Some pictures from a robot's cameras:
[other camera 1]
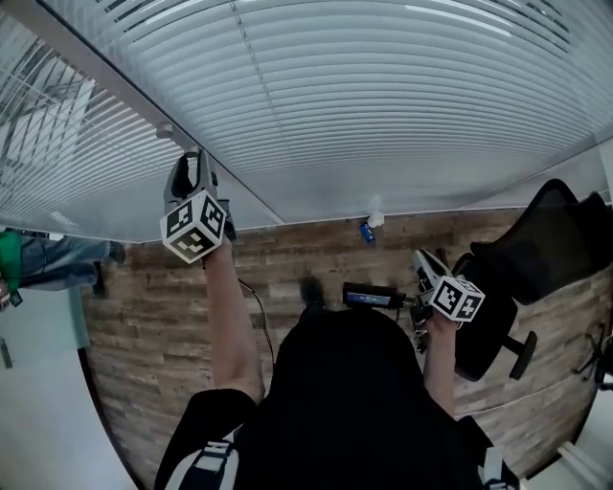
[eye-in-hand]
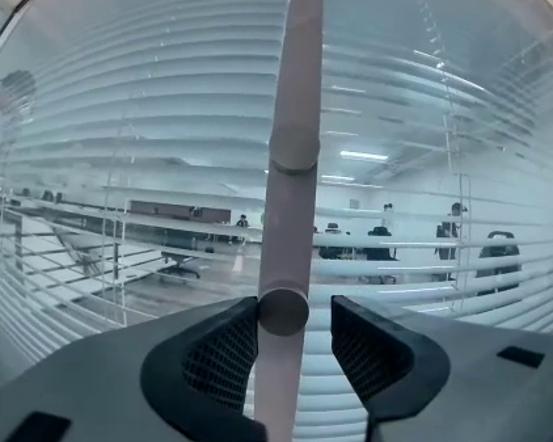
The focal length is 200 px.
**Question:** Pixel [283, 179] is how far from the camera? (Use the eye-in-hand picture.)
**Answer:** About 11.0 cm.

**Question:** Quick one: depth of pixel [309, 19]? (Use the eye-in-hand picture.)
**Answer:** About 11.2 cm.

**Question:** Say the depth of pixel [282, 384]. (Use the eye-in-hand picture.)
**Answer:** About 10.5 cm.

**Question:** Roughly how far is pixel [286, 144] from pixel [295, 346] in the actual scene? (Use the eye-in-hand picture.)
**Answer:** About 11.6 cm.

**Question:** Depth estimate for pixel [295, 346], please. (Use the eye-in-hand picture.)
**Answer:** About 10.4 cm.

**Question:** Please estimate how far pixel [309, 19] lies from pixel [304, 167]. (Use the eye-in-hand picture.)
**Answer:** About 13.2 cm.

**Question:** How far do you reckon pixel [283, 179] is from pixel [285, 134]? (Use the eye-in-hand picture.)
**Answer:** About 2.7 cm.

